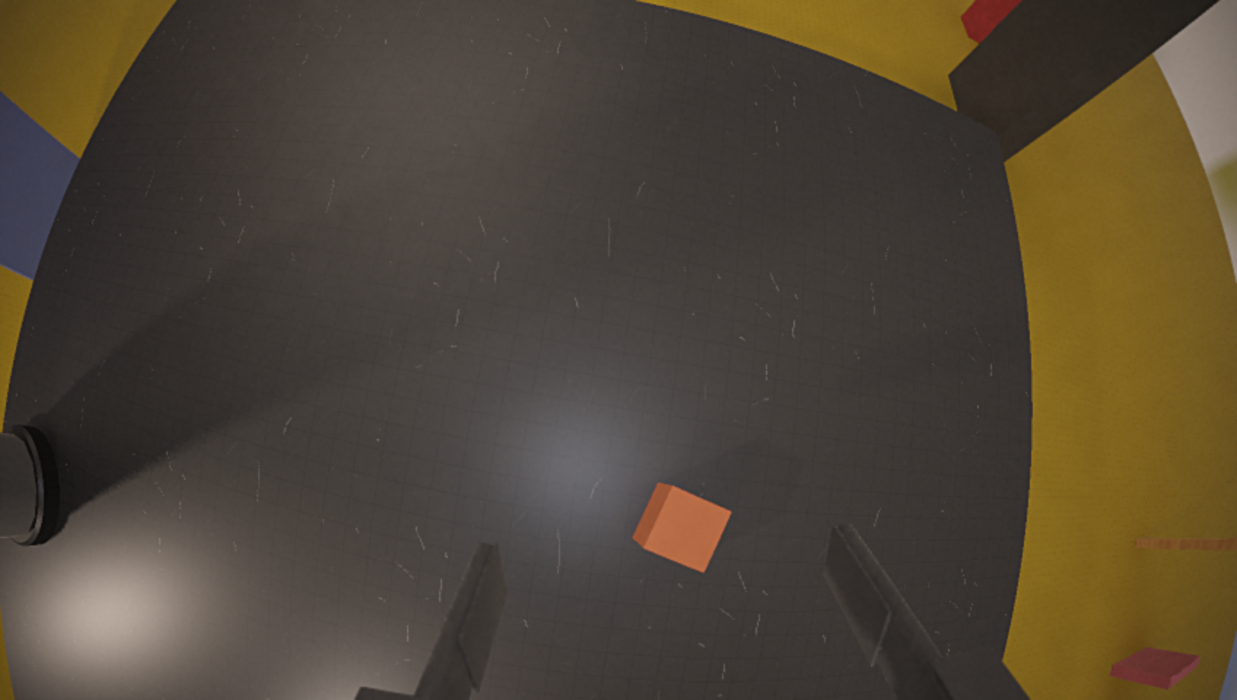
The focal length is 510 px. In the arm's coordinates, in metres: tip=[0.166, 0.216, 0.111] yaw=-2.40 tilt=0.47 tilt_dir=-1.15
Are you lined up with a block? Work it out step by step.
Block: at (681, 527)
Where the gripper would land: (617, 520)
Error right in the picture ≈ 0.026 m
Error up in the picture ≈ -0.001 m
Picture right, in the arm's axes = (cos(yaw), sin(yaw)) = (cos(-2.40), sin(-2.40)) = (-0.737, -0.675)
Picture up, in the arm's axes = (-sin(yaw), cos(yaw)) = (0.675, -0.737)
Move = error right · picture right + error up · picture up = 0.026 · (-0.737, -0.675) + (-0.001) · (0.675, -0.737) = (-0.020, -0.017) m
New position = tip + move = (0.166, 0.216) + (-0.020, -0.017) = (0.146, 0.199) m
Length of the move = √((-0.020)² + (-0.017)²) = 0.026 m
Lined up (within 0.02 m)? 0.026 ≥ 0.02, so no
